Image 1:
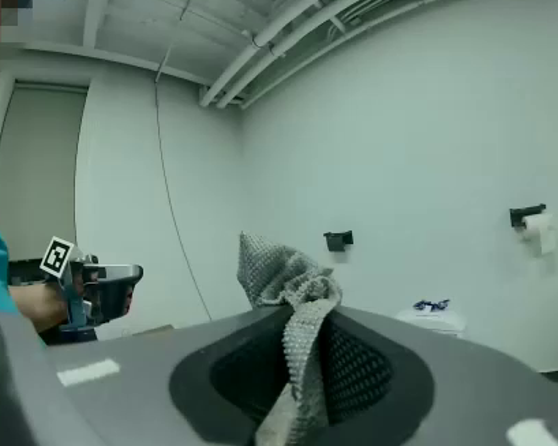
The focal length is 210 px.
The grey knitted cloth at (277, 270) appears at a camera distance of 0.11 m.
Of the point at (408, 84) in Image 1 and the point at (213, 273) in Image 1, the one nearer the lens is the point at (408, 84) in Image 1.
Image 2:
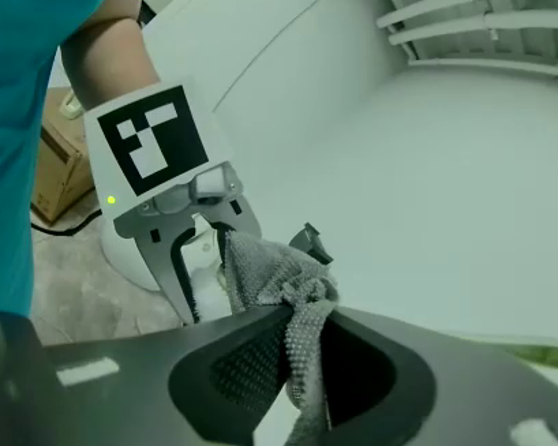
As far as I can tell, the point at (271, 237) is 1.21 m from the camera.
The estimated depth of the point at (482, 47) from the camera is 0.72 m.
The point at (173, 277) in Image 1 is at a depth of 1.69 m.
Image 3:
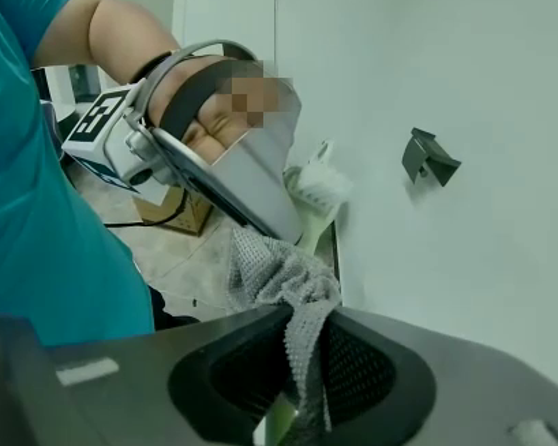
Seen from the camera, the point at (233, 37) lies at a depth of 1.14 m.
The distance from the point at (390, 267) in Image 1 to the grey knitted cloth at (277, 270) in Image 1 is 1.31 m.
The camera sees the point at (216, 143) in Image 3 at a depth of 0.10 m.
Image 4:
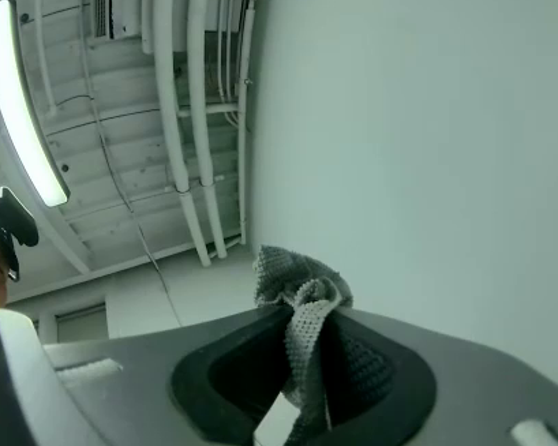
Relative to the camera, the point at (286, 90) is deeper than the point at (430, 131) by 0.45 m.
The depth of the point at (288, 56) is 0.70 m.
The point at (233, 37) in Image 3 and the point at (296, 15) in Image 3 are 0.47 m apart.
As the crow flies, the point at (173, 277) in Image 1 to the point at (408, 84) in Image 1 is 2.26 m.
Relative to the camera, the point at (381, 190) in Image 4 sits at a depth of 0.53 m.
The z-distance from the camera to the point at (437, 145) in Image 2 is 0.71 m.
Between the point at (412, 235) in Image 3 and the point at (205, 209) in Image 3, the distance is 1.37 m.
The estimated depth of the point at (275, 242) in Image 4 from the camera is 1.43 m.
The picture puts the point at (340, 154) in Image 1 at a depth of 1.36 m.
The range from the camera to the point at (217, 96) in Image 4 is 1.28 m.
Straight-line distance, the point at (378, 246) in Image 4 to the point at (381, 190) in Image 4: 0.19 m.
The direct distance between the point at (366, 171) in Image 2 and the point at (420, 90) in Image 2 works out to 0.78 m.
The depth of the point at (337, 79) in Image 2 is 1.38 m.
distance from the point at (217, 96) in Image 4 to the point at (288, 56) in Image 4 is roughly 0.77 m
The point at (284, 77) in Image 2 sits 1.35 m from the camera.
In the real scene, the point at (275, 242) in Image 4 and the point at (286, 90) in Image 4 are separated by 0.95 m, point to point.
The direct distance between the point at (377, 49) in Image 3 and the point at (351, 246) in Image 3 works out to 1.36 m.
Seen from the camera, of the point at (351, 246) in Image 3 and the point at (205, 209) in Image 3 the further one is the point at (205, 209) in Image 3.
